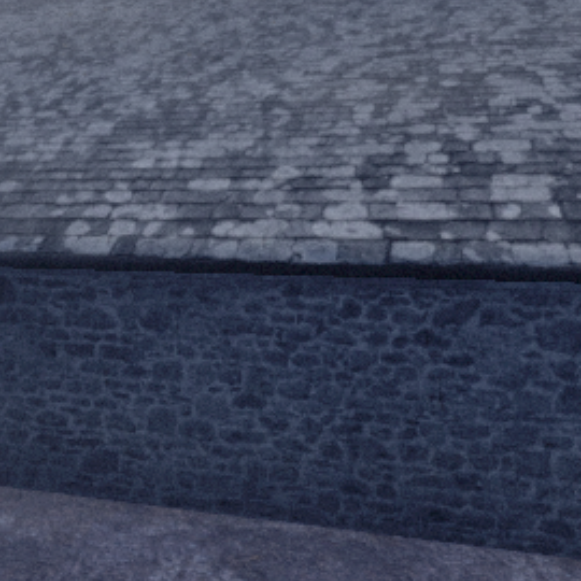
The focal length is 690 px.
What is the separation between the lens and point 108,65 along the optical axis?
37.3 ft

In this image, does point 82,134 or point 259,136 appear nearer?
point 259,136

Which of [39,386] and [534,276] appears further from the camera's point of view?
[39,386]

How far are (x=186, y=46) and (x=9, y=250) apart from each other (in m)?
5.31

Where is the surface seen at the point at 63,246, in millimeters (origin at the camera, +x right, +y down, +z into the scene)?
(-2766, -559, 8109)

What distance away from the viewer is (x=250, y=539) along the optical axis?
7422 millimetres

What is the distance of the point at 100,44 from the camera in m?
12.2

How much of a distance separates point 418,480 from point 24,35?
11.2 m

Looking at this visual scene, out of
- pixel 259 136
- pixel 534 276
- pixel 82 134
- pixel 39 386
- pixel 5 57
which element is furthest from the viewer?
pixel 5 57

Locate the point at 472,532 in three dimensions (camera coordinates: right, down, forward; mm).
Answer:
(1813, 2416, 7557)

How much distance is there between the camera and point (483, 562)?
23.6ft

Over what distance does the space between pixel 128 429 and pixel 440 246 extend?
13.6 ft

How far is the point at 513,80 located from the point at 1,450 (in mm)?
8249

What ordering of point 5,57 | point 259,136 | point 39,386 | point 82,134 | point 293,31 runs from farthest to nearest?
point 5,57, point 293,31, point 82,134, point 259,136, point 39,386

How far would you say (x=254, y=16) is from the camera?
1205 centimetres

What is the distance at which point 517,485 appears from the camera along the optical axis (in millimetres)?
7442

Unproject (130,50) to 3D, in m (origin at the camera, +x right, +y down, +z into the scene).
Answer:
(-2.88, -4.32, 11.72)

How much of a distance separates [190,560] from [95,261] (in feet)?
11.1

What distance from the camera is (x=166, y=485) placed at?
814 centimetres

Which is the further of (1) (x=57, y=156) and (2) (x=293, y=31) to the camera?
(2) (x=293, y=31)

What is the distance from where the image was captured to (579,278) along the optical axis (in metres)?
7.04

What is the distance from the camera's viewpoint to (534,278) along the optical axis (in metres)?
7.12

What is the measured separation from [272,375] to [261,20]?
7.04m
